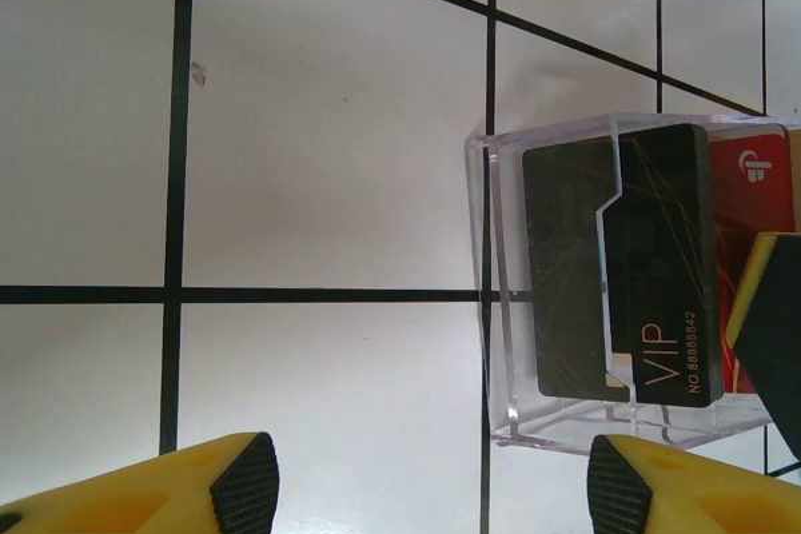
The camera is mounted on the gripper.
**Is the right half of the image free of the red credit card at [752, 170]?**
no

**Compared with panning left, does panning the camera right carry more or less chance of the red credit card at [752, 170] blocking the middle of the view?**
more

